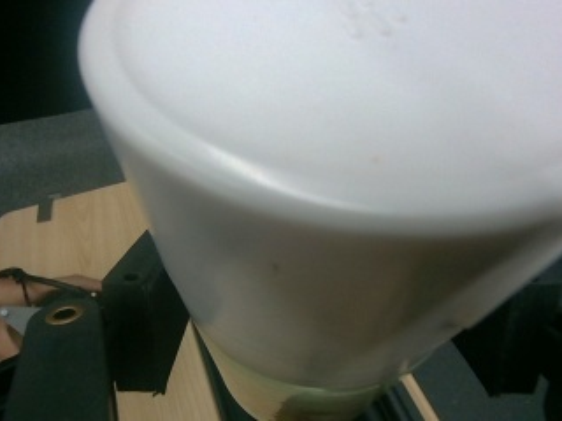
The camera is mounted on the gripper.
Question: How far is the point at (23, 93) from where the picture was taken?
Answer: Relative to the camera, the point at (23, 93) sits at a depth of 1.3 m.

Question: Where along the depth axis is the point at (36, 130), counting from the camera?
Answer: Measured from the camera, the point at (36, 130) is 1.6 m away.

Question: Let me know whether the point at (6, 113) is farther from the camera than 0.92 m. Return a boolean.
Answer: True

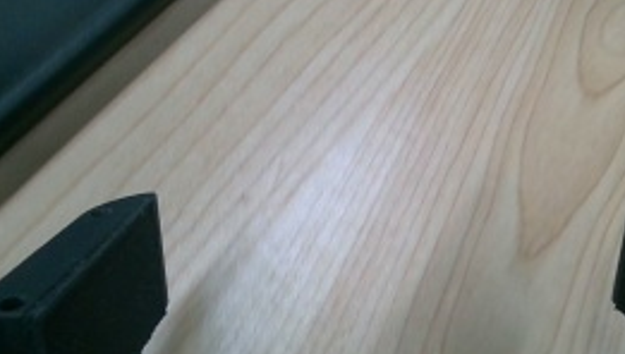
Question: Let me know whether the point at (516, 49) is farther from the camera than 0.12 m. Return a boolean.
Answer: True

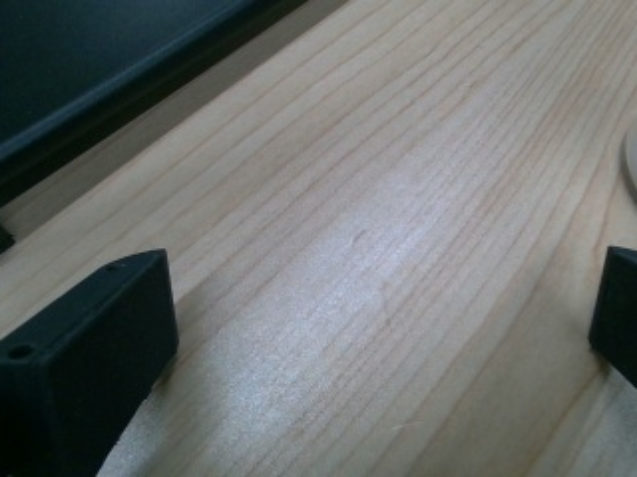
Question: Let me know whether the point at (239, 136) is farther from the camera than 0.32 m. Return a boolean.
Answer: False

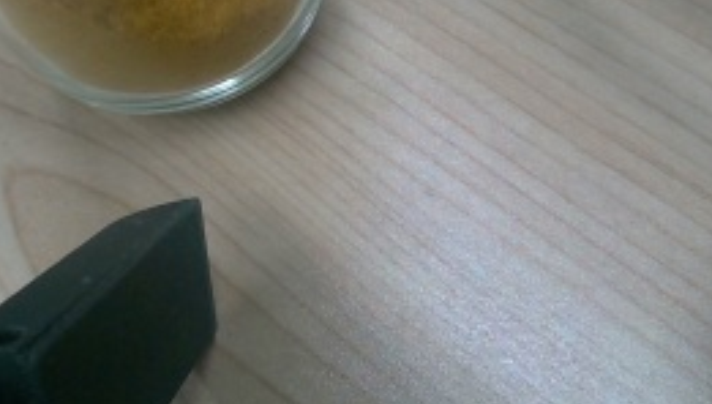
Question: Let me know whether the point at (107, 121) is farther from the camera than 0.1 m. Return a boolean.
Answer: False

